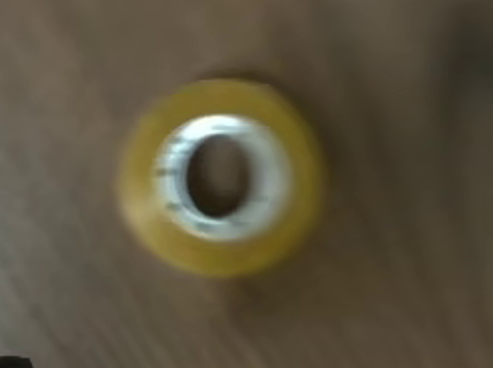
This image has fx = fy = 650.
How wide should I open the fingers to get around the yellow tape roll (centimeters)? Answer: The yellow tape roll: about 5.8cm.
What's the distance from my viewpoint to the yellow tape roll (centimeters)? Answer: I'd say 18.7cm.
